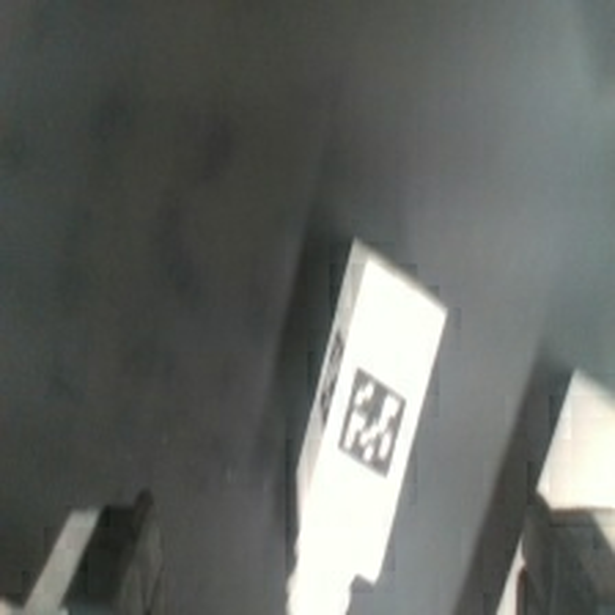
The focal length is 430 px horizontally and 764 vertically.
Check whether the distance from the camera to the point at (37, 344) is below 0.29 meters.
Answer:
Yes.
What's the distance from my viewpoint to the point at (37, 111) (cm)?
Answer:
Around 16.1 centimeters.
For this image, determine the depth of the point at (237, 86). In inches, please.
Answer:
Around 6.5 inches.
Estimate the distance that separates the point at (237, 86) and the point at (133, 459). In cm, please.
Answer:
Around 9.5 centimeters.
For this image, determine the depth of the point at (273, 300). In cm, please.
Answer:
Around 17.5 centimeters.
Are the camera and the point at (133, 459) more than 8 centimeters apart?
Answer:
Yes.
